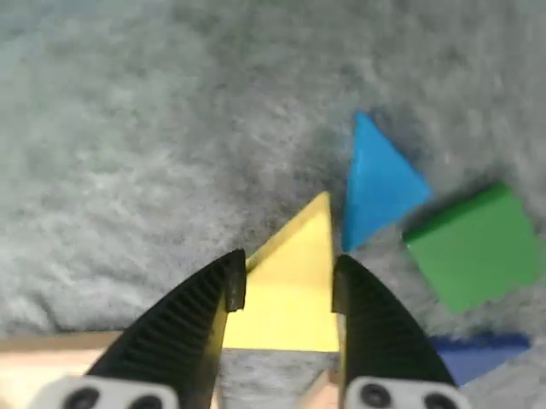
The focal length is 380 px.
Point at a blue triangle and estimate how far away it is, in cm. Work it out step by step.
Pixel: (386, 189)
Edge pixels: (348, 181), (430, 189)
Size in the image = √((430 - 348)² + (189 - 181)²) = 82 px
Physical size ≈ 2.5 cm
Depth = focal length · physical size / size in the image = 380 · 2.5 / 82 = 11.6 cm
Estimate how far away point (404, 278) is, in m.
0.147
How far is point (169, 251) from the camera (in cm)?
13.7
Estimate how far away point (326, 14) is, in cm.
9.7
